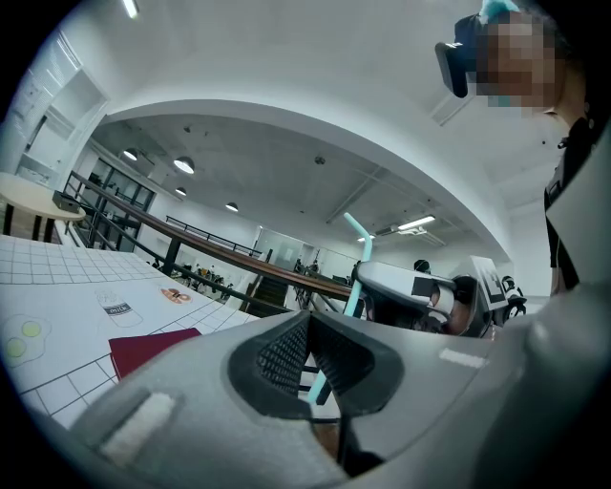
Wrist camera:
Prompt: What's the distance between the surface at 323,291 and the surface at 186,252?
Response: approximately 583.9 cm

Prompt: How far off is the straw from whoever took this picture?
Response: approximately 13.5 cm

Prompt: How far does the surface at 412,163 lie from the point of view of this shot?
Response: approximately 100.3 cm

